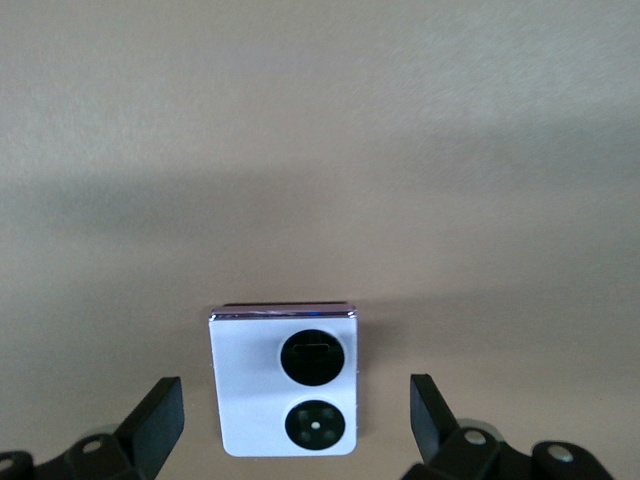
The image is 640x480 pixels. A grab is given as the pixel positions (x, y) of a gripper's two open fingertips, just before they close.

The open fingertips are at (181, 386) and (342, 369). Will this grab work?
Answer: No

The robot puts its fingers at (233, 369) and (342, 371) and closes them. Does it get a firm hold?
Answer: No

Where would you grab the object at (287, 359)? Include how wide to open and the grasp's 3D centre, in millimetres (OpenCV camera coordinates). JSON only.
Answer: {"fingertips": [[204, 377], [372, 376]], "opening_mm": 90, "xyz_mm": [-18, 72, 207]}

